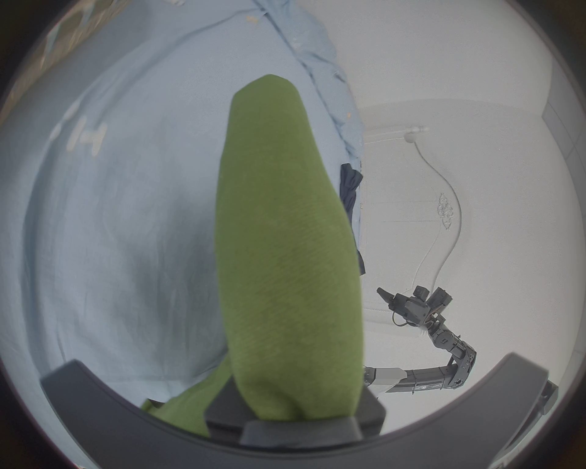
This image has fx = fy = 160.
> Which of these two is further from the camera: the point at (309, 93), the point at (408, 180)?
the point at (408, 180)
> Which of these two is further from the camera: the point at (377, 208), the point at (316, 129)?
the point at (377, 208)
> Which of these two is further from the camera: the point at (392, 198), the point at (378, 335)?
the point at (392, 198)
